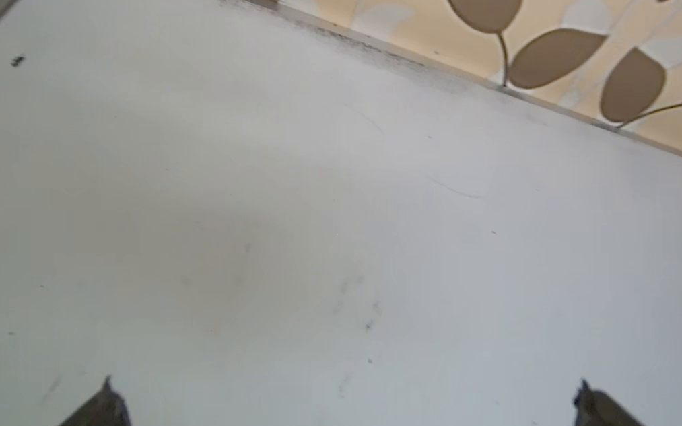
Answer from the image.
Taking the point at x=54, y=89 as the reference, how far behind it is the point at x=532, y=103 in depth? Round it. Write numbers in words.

sixteen centimetres

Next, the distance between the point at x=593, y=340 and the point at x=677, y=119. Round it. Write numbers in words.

thirty-three centimetres

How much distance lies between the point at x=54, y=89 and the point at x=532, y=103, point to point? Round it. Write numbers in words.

forty-five centimetres

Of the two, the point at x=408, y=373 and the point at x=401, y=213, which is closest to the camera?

the point at x=408, y=373

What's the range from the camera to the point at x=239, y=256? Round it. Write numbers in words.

thirty-one centimetres

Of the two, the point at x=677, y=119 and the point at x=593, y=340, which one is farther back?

the point at x=677, y=119

